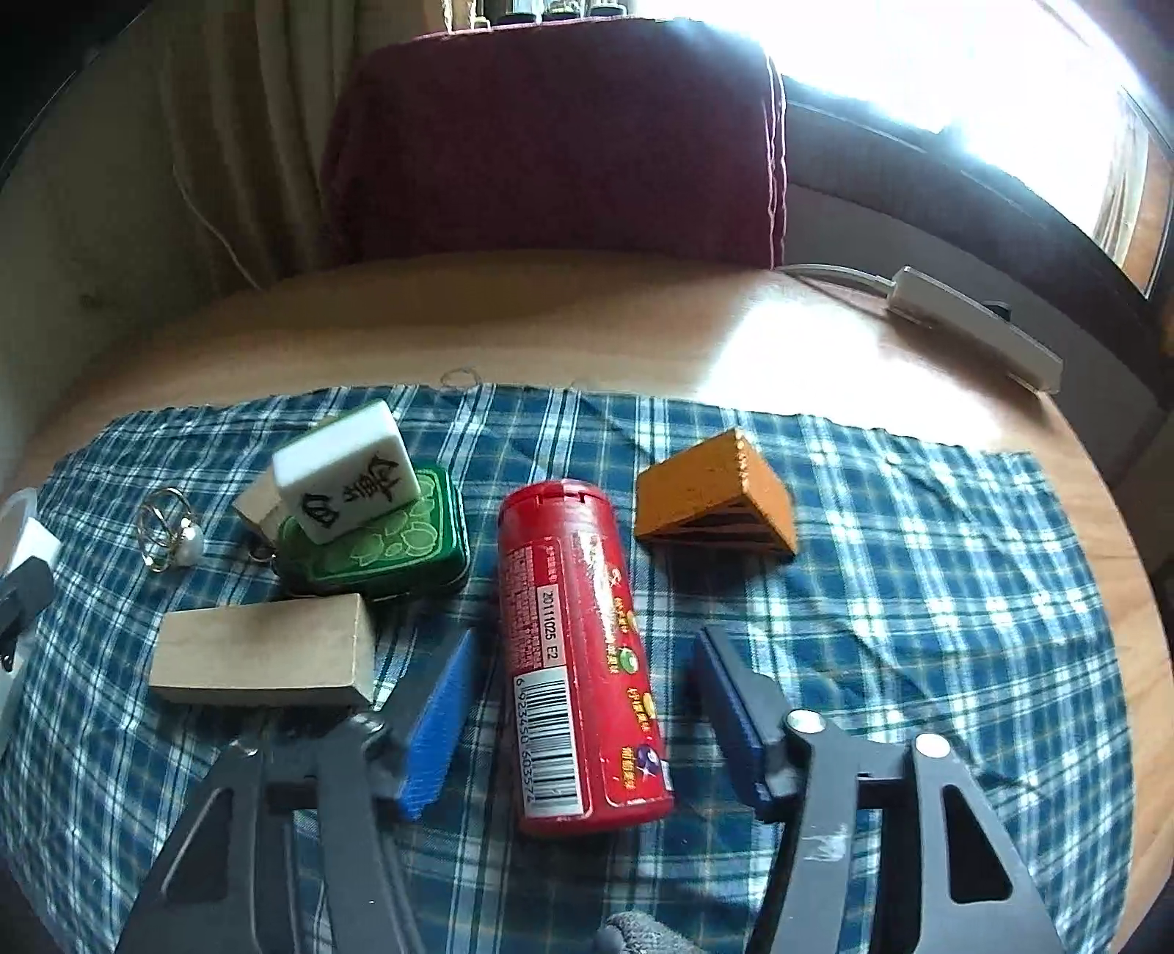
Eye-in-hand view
Prompt: If I poke the blue checked cloth @ (916, 587) on its left side, will it slide toward the centre of the photo?
Response: no

Prompt: If the camera pans right, does the green tin @ (382, 547) leave the frame later or earlier than whatever is at the centre right now?
Response: earlier

Prompt: If this photo were cut into a left photo and a right photo, which one, left or right, would the blue checked cloth @ (916, 587) mostly fit into?
Response: right

Prompt: To grab the wooden block @ (261, 649), should the gripper move toward the right or left side of the image?
Response: left

